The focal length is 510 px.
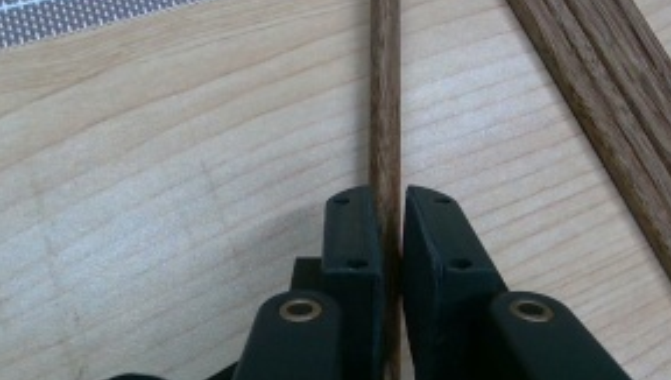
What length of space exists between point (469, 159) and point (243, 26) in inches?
2.77

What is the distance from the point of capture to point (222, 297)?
0.361 ft

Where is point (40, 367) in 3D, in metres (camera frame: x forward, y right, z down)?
(0.101, -0.060, 0.036)

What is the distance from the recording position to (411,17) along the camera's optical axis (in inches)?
5.77

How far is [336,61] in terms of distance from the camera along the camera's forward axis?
0.138 m

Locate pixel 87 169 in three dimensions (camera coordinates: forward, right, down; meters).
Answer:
(0.119, -0.058, -0.005)

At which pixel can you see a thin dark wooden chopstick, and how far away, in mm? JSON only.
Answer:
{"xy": [383, 75], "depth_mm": 126}

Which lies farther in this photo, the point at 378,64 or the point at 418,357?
the point at 378,64

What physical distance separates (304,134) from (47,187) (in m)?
0.061

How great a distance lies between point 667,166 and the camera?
0.430ft

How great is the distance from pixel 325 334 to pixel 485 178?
0.076 meters

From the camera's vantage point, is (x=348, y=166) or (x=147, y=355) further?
(x=348, y=166)

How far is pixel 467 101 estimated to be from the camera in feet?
0.449

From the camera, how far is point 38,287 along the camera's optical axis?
0.352ft

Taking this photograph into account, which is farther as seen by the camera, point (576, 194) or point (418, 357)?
point (576, 194)

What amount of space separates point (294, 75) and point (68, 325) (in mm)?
80

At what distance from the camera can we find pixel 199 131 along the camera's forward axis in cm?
12.6

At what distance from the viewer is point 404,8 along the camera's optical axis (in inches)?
5.81
